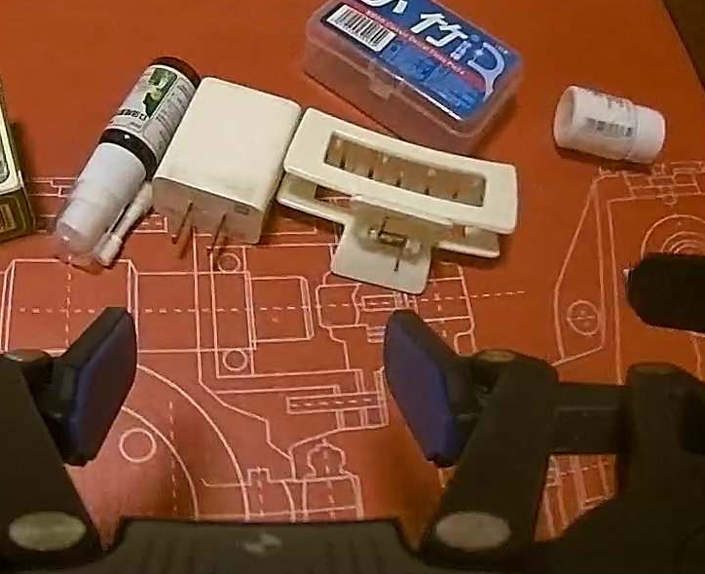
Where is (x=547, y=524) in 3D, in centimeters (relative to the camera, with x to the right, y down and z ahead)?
(6.8, 8.4, 23.7)

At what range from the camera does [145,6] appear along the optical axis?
304 mm

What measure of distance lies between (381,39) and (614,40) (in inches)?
6.04

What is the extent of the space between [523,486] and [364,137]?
201mm

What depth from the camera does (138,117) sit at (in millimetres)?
250

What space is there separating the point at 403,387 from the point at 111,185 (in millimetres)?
152

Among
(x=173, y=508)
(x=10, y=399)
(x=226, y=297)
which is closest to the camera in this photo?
(x=10, y=399)

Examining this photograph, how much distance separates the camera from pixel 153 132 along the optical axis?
25.0 centimetres

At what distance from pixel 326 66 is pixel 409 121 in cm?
4.3

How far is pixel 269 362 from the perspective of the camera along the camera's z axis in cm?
24.6

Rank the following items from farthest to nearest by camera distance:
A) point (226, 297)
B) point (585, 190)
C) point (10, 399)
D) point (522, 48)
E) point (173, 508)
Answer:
point (522, 48) → point (585, 190) → point (226, 297) → point (173, 508) → point (10, 399)

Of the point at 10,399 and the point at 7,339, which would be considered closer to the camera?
the point at 10,399

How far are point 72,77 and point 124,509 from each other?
0.582ft

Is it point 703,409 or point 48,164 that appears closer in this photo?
point 703,409

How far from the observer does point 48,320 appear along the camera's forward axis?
234 mm

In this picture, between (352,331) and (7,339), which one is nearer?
(7,339)

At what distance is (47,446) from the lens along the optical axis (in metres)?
0.078

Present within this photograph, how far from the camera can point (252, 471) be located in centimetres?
22.8

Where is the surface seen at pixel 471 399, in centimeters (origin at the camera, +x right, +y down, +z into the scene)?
(1.8, 1.7, 10.8)

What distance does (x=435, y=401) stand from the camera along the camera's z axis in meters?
0.114

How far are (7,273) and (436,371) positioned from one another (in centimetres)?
18.2

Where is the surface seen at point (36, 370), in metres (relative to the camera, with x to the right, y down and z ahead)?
(-0.046, 0.014, 0.100)

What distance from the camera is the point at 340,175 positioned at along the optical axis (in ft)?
0.822
